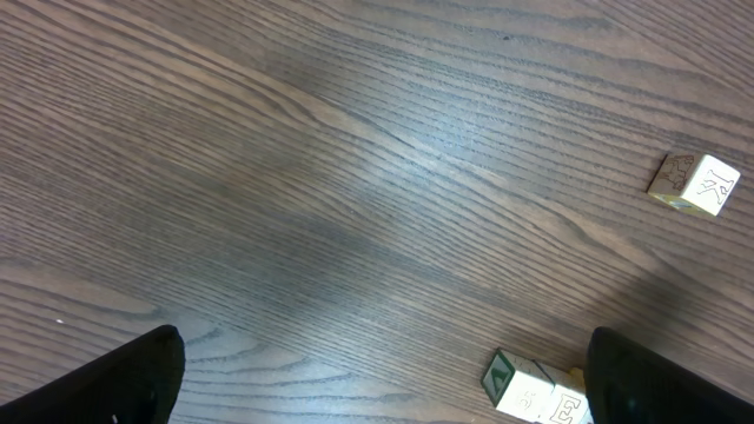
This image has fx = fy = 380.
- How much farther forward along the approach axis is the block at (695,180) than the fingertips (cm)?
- 15.0 cm.
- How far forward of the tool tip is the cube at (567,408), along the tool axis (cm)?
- 9.9 cm.
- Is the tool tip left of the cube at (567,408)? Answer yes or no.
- Yes.
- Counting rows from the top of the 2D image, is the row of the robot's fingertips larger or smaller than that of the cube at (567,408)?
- Smaller.
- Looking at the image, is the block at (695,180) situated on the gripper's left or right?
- Right.
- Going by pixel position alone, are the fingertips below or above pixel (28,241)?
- Below.
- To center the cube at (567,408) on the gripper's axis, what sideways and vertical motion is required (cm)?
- 12.6 cm to the right, 15.5 cm down.
